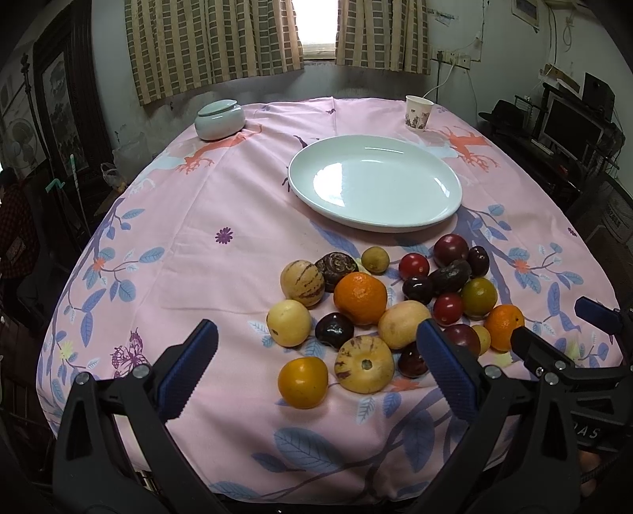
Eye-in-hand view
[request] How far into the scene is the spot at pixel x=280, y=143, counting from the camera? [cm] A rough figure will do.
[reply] Around 48 centimeters.
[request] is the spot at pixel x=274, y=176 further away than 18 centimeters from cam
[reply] Yes.
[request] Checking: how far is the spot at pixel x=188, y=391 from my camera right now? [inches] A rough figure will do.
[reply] Around 3 inches.
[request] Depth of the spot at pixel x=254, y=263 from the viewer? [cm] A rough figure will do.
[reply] Around 26 centimeters.
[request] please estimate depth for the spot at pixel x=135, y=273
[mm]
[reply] Around 255 millimeters.
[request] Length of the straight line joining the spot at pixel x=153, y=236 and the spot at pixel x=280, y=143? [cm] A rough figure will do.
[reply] Around 32 centimeters.
